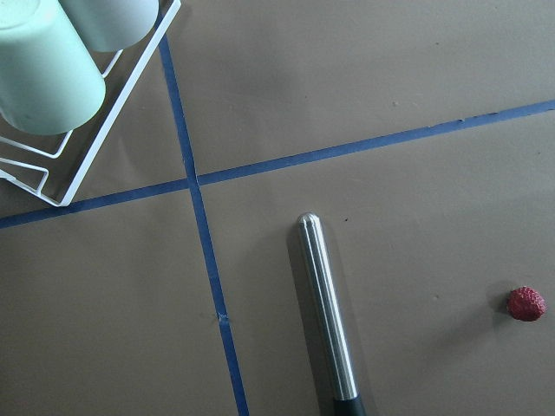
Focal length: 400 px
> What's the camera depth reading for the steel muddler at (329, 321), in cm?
about 37.1cm
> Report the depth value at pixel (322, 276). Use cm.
about 37.2cm
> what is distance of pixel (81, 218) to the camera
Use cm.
about 38.2cm
